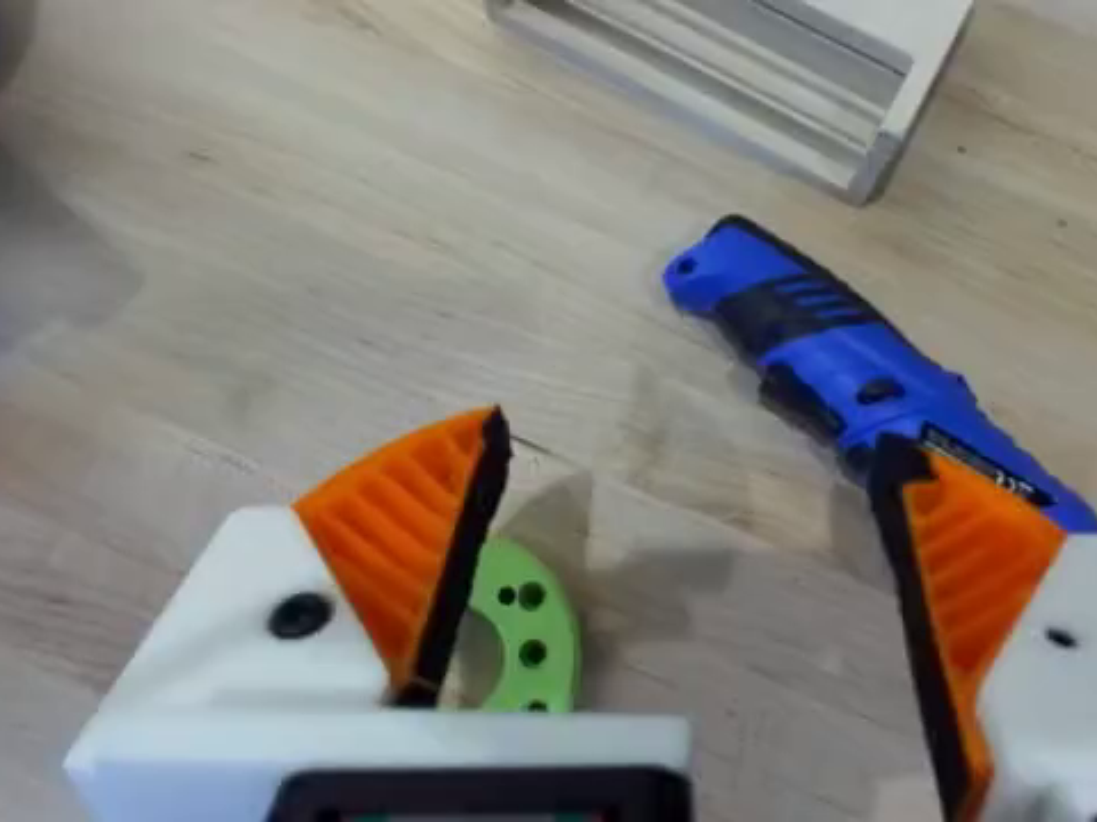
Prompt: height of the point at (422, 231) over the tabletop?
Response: approximately 0.0 cm

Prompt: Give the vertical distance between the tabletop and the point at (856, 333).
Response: approximately 3.8 cm

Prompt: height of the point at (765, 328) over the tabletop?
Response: approximately 3.0 cm

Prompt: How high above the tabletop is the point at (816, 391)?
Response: approximately 3.1 cm

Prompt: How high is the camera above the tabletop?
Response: approximately 31.6 cm

